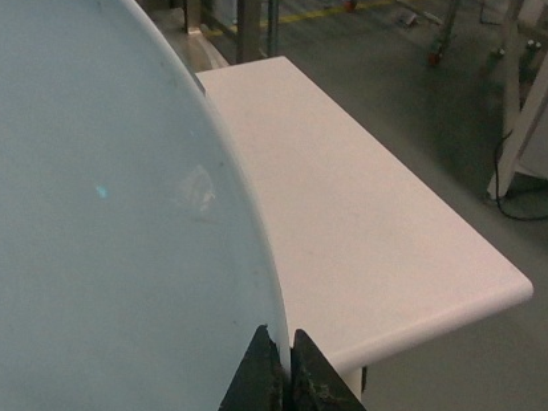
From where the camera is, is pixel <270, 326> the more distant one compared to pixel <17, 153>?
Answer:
no
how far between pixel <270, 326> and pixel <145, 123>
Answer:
about 0.043 m
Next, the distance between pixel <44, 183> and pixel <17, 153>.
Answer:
about 0.009 m
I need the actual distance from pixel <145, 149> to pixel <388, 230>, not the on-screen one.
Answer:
about 0.460 m
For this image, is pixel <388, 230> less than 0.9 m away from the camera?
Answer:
yes
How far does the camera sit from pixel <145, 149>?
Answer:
about 0.099 m
